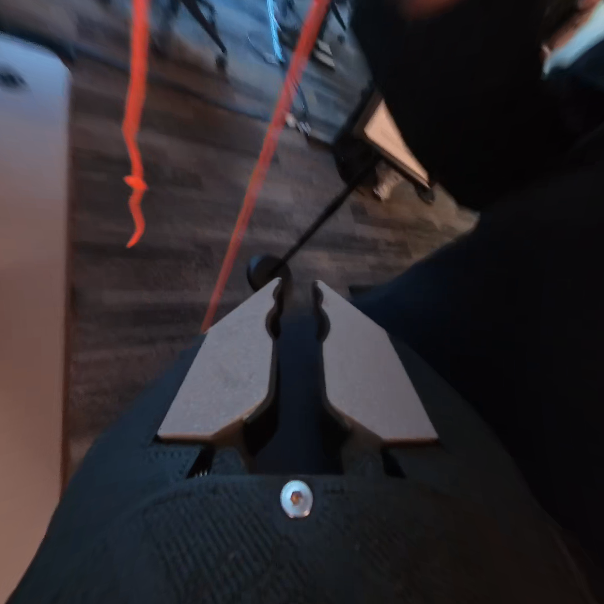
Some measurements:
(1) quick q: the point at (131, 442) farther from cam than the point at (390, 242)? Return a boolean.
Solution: False
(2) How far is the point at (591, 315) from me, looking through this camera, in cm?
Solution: Somewhere near 16.6 cm.
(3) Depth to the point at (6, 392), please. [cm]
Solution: I'd estimate 26.8 cm.
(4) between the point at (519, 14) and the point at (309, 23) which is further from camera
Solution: The point at (309, 23) is deeper.
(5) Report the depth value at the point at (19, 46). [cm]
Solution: Close to 40.3 cm.
